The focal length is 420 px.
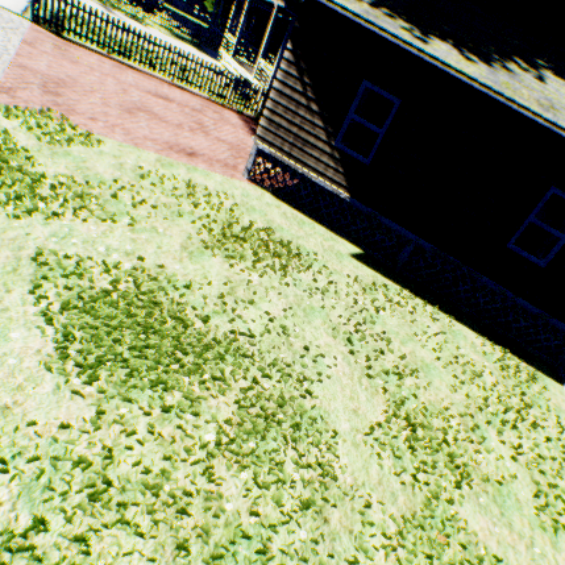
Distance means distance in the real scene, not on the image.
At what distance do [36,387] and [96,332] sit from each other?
3.17 feet

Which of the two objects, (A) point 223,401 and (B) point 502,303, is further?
(B) point 502,303

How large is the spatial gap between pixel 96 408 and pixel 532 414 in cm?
769

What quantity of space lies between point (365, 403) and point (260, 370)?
65.0 inches

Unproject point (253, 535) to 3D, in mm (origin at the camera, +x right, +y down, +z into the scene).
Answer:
(-263, 2322, 3623)

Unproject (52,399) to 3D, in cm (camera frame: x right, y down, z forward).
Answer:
(-218, 114, 407)

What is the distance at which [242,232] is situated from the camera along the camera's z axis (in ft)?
30.2

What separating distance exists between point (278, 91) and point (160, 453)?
9923 mm

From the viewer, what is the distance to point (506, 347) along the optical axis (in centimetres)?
1018

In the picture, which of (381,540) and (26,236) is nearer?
(381,540)

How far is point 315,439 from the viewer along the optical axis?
192 inches

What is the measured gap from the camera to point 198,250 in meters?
7.80

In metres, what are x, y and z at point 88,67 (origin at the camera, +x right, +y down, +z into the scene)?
(-6.27, -6.88, 15.35)

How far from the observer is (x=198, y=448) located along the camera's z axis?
4209mm

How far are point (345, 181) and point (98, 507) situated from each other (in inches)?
382

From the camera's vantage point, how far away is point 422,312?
9668 mm

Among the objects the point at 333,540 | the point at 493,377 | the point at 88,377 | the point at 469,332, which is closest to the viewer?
the point at 333,540

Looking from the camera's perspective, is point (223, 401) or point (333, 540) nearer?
point (333, 540)

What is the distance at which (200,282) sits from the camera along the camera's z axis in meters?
6.94

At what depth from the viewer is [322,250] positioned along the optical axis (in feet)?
34.1

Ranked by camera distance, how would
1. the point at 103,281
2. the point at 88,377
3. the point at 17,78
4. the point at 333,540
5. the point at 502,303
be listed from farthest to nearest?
the point at 17,78 > the point at 502,303 > the point at 103,281 > the point at 88,377 > the point at 333,540

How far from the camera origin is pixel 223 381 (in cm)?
517

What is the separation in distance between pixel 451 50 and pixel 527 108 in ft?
7.04
